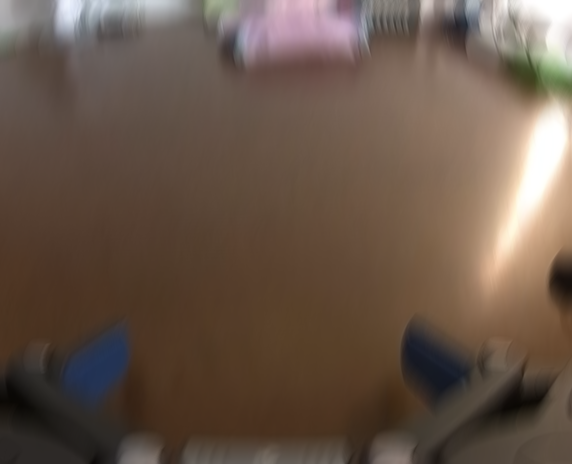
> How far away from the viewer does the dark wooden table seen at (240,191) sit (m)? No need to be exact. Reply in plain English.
Around 0.23 m.
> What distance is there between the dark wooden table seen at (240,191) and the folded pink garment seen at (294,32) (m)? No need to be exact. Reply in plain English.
About 0.24 m apart.
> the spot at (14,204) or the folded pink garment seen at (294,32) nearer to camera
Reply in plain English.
I'd say the spot at (14,204).
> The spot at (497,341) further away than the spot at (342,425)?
yes
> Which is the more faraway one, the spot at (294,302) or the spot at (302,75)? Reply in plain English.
The spot at (302,75) is the more distant one.
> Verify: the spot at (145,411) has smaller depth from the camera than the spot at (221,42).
yes
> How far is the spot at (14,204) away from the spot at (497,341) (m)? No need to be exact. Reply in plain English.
They're about 0.27 m apart.
